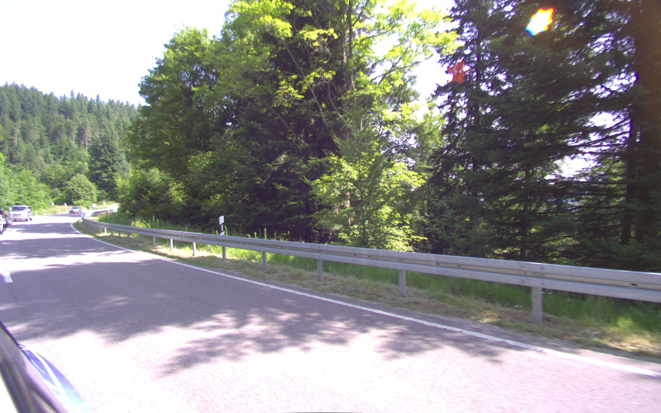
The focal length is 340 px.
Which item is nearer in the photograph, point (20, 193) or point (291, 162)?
point (291, 162)

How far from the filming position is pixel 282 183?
15.9m

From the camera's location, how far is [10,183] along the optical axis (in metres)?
54.7

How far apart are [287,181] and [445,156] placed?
63.6ft

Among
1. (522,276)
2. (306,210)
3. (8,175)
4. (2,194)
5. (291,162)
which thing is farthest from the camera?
(8,175)

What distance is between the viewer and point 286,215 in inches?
629

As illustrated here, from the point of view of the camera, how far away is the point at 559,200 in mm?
8213

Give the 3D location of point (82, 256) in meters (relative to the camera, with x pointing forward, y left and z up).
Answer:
(11.81, 8.33, -1.71)

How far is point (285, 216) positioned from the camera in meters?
15.9

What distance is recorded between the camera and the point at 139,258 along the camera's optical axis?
447 inches

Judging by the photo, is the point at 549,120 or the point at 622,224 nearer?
the point at 549,120

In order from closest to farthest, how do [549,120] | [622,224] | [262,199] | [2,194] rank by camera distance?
[549,120] → [622,224] → [262,199] → [2,194]

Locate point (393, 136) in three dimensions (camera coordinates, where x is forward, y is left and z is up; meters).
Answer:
(17.35, -3.43, 3.40)

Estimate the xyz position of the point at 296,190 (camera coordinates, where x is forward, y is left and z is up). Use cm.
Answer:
(1500, 128, 62)

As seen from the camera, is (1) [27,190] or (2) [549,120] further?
(1) [27,190]

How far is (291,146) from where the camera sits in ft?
54.9

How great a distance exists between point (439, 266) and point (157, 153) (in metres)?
28.7

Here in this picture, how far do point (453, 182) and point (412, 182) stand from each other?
14.3m

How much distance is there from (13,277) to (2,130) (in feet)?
251

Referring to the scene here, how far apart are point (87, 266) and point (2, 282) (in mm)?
2133

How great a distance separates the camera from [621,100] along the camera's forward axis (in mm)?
6371

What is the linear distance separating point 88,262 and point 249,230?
10359 mm

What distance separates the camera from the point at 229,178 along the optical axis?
81.2 feet
